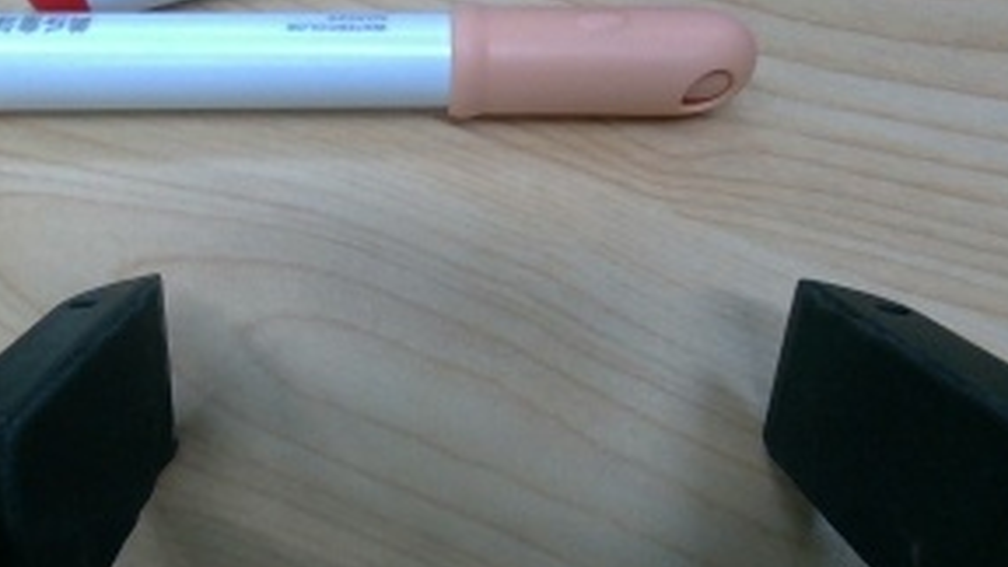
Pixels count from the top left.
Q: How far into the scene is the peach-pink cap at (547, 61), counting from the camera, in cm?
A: The peach-pink cap at (547, 61) sits about 11.4 cm away.
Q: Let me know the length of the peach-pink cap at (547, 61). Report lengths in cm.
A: 4.5 cm.
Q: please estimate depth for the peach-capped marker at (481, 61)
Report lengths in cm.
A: Approximately 11.4 cm.
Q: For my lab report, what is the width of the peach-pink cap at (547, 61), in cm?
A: Roughly 1.6 cm.
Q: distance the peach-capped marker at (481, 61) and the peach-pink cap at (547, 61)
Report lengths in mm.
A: Estimated: 10 mm.
